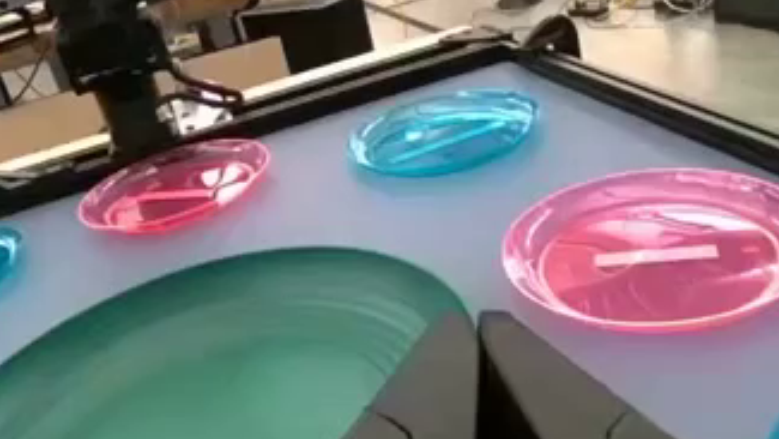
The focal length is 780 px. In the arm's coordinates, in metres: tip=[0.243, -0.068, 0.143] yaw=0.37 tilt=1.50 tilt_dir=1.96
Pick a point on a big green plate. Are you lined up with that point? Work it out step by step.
Big green plate: at (185, 397)
Spot straight below the gripper: below the picture
Error right in the picture ~ -0.145 m
Error up in the picture ~ 0.212 m
Picture right, in the arm's axes = (cos(yaw), sin(yaw)) = (cos(0.37), sin(0.37)) = (0.932, 0.362)
Picture up, in the arm's axes = (-sin(yaw), cos(yaw)) = (-0.362, 0.932)
Move = error right * picture right + error up * picture up = -0.145 * (0.932, 0.362) + 0.212 * (-0.362, 0.932) = (-0.212, 0.145) m
Target = tip + move = (0.243, -0.068) + (-0.212, 0.145) = (0.031, 0.077) m
Distance to move = sqrt((-0.212)**2 + 0.145**2) = 0.257 m
Lined up (within 0.02 m)? 0.257 >= 0.02, so no
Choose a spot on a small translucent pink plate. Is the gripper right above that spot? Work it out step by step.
Small translucent pink plate: at (653, 250)
Spot straight below the gripper: below the picture
Error right in the picture ~ 0.094 m
Error up in the picture ~ 0.280 m
Picture right, in the arm's axes = (cos(yaw), sin(yaw)) = (cos(0.37), sin(0.37)) = (0.932, 0.362)
Picture up, in the arm's axes = (-sin(yaw), cos(yaw)) = (-0.362, 0.932)
Move = error right * picture right + error up * picture up = 0.094 * (0.932, 0.362) + 0.280 * (-0.362, 0.932) = (-0.014, 0.295) m
Target = tip + move = (0.243, -0.068) + (-0.014, 0.295) = (0.229, 0.227) m
Distance to move = sqrt((-0.014)**2 + 0.295**2) = 0.295 m
Lined up (within 0.02 m)? 0.295 >= 0.02, so no
